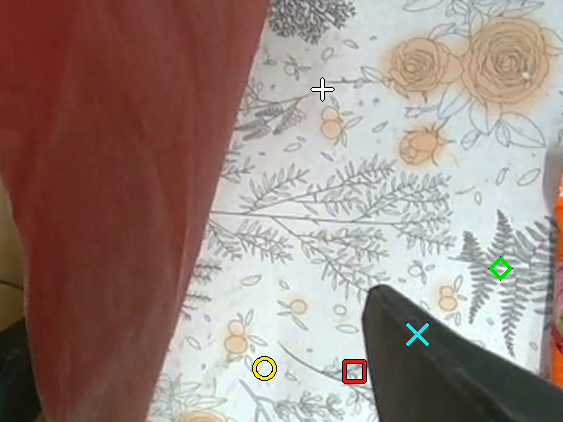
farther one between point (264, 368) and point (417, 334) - point (264, 368)
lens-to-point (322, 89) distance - 33.6 cm
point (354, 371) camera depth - 36.5 cm
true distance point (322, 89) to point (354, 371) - 15.4 cm
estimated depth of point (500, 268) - 34.3 cm
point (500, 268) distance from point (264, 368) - 13.8 cm
